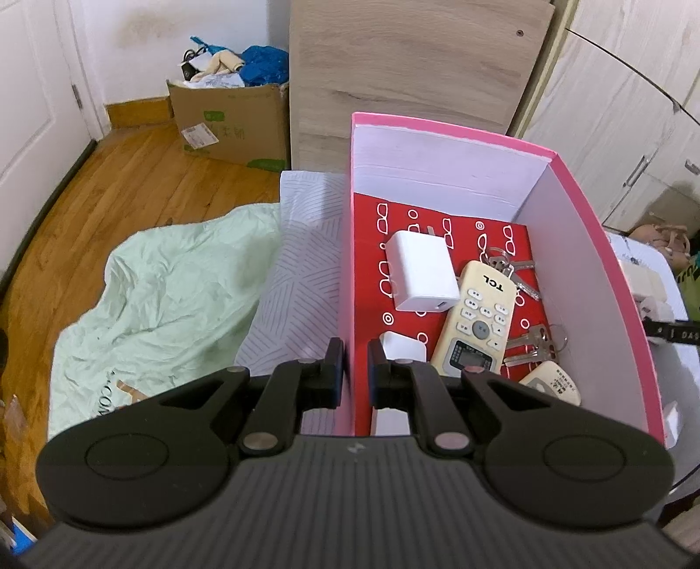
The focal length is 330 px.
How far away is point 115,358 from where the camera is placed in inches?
19.13

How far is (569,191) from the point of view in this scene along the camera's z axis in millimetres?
243

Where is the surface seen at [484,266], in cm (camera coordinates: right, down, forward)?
(11.7, -0.4, 27.5)

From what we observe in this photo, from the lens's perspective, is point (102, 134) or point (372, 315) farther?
point (102, 134)

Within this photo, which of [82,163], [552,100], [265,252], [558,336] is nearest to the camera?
[558,336]

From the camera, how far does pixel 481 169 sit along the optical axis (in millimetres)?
280

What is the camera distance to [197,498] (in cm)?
4.1

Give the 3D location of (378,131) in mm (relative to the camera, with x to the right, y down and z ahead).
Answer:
(22, -115, 254)

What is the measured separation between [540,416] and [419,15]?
0.577 m

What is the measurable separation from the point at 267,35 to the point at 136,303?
77.7 centimetres

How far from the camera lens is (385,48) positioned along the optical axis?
0.472 m

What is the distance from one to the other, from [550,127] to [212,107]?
761mm

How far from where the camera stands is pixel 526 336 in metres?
0.258

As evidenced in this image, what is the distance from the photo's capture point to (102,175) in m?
0.807

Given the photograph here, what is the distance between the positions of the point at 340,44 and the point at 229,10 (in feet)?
1.689

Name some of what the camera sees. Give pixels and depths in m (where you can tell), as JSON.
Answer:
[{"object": "cream tag", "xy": [554, 388]}, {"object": "yellowed TCL remote", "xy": [479, 320], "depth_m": 0.246}, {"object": "small white block", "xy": [403, 346], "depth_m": 0.222}, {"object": "mint sheet", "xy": [162, 302], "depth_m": 0.576}]

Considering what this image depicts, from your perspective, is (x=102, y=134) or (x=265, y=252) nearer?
(x=265, y=252)

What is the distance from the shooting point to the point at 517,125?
0.552m
